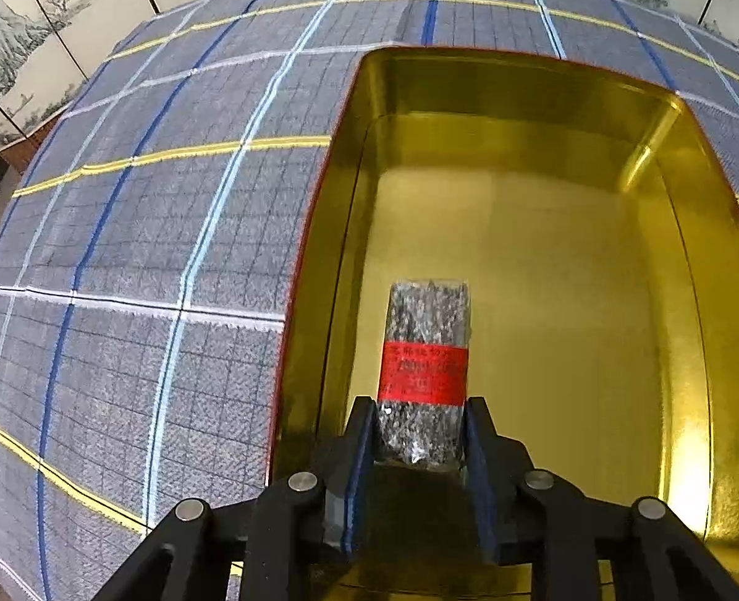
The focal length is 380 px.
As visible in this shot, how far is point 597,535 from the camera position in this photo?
0.183 ft

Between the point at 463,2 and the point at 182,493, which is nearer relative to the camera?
the point at 182,493

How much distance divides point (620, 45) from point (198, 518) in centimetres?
40.3

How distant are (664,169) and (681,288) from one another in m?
0.075

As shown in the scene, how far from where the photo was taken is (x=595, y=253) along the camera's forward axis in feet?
0.508

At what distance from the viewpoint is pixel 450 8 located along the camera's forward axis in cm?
25.9

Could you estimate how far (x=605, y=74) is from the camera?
0.463 ft

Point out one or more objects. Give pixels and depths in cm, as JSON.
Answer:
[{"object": "dark seaweed-like snack pack", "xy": [426, 362], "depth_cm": 11.0}, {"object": "open tin", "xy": [722, 288], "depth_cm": 11.4}, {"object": "worktop", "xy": [128, 238], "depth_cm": 19.9}]

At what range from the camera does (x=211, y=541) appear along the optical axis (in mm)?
64

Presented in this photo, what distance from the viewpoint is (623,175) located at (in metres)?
0.169

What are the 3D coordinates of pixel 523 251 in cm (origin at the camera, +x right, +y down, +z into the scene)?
(6.8, -2.2, 16.0)

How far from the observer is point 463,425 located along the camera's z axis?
0.340 feet

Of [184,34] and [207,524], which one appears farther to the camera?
[184,34]

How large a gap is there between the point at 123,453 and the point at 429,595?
0.154 m

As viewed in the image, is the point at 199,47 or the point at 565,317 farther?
the point at 199,47

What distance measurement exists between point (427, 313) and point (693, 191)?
0.513ft

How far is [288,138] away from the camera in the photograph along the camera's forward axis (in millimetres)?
208

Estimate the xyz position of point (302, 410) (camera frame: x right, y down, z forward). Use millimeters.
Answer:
(-22, 34, 116)
